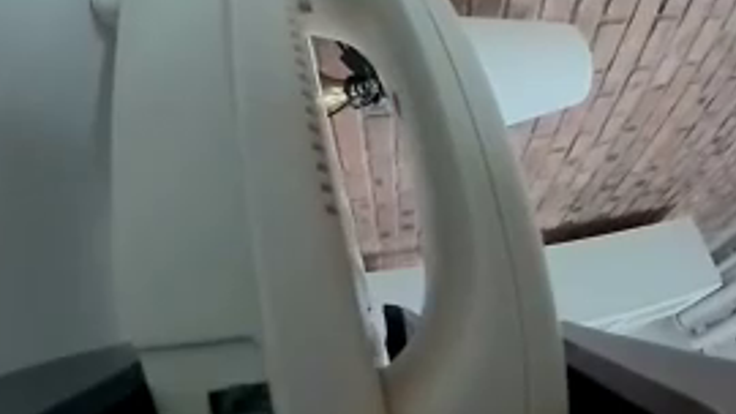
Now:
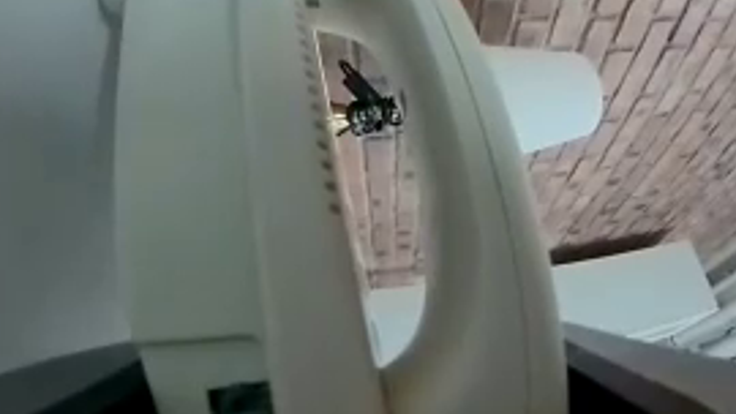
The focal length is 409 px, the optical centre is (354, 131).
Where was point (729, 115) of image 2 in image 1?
[725, 88]
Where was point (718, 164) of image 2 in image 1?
[716, 139]
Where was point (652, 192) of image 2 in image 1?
[651, 167]
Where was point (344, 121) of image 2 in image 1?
[342, 96]
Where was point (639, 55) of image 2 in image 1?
[631, 27]
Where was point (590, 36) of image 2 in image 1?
[581, 8]
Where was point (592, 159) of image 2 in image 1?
[590, 134]
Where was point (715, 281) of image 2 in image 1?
[719, 260]
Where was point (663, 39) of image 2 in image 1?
[654, 10]
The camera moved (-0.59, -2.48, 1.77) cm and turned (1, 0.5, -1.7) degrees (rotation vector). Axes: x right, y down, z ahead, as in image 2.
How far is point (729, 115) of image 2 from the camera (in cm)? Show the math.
Match in image 1: (725, 88)
Lens distortion: too large to triangulate
Depth by eye ≈ 73.9 cm
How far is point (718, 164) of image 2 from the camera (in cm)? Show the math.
Match in image 1: (716, 139)
Lens distortion: too large to triangulate
Depth by eye ≈ 90.3 cm
